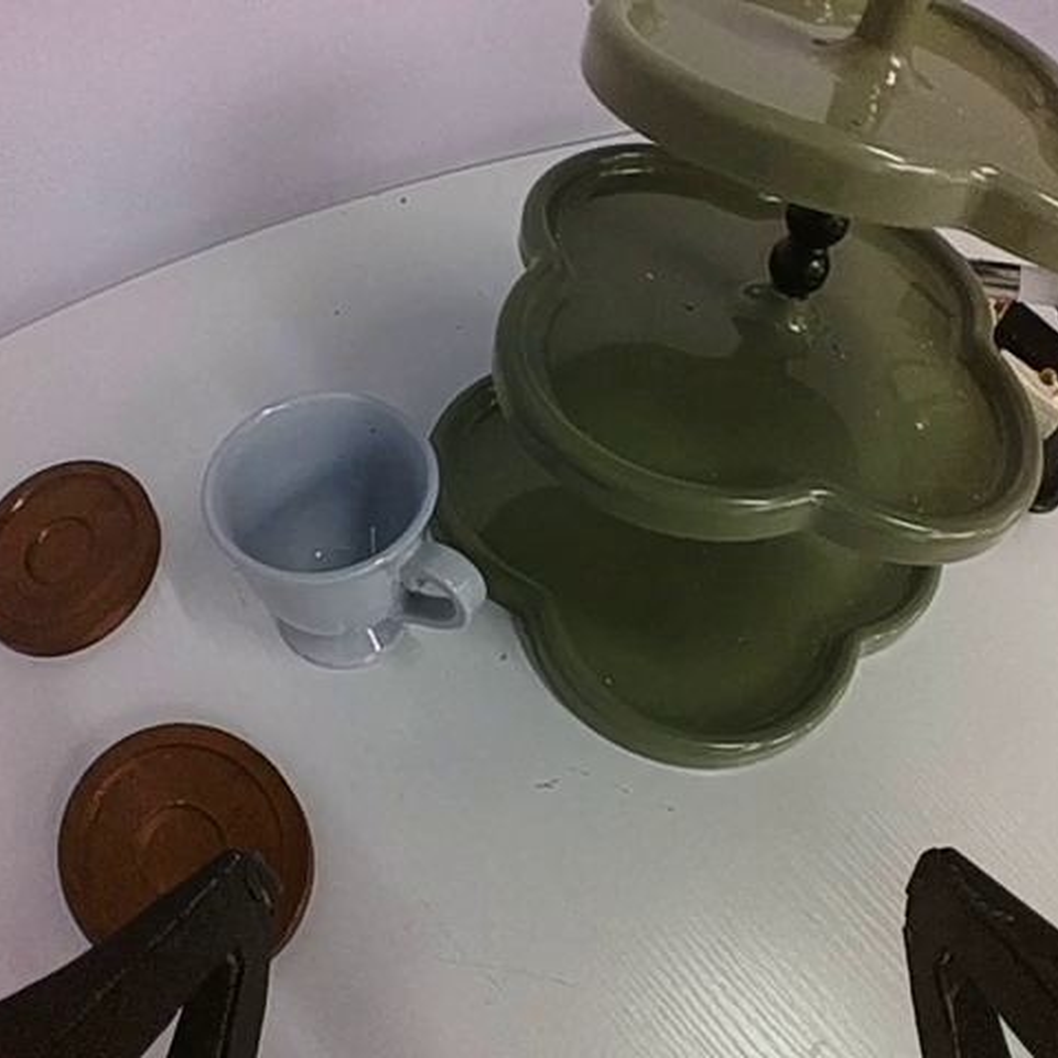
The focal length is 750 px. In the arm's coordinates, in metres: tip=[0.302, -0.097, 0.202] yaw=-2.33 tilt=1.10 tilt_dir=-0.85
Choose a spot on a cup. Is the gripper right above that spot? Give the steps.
Cup: pixel (322, 483)
Going straight down, the gripper lands at: (509, 969)
Error right in the picture ≈ -0.092 m
Error up in the picture ≈ 0.181 m
Picture right, in the arm's axes = (cos(yaw), sin(yaw)) = (cos(-2.33), sin(-2.33)) = (-0.688, -0.725)
Picture up, in the arm's axes = (-sin(yaw), cos(yaw)) = (0.725, -0.688)
Move = error right × picture right + error up × picture up = -0.092 × (-0.688, -0.725) + 0.181 × (0.725, -0.688) = (0.195, -0.058) m
New position = tip + move = (0.302, -0.097) + (0.195, -0.058) = (0.497, -0.155) m
Length of the move = √(0.195² + (-0.058)²) = 0.203 m
Lined up (within 0.02 m)? 0.203 ≥ 0.02, so no
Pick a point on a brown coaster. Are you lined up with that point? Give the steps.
Brown coaster: pixel (177, 794)
Going straight down, the gripper lands at: (509, 969)
Error right in the picture ≈ -0.139 m
Error up in the picture ≈ 0.052 m
Picture right, in the arm's axes = (cos(yaw), sin(yaw)) = (cos(-2.33), sin(-2.33)) = (-0.688, -0.725)
Picture up, in the arm's axes = (-sin(yaw), cos(yaw)) = (0.725, -0.688)
Move = error right × picture right + error up × picture up = -0.139 × (-0.688, -0.725) + 0.052 × (0.725, -0.688) = (0.133, 0.065) m
New position = tip + move = (0.302, -0.097) + (0.133, 0.065) = (0.435, -0.032) m
Length of the move = √(0.133² + 0.065²) = 0.148 m
Lined up (within 0.02 m)? 0.148 ≥ 0.02, so no
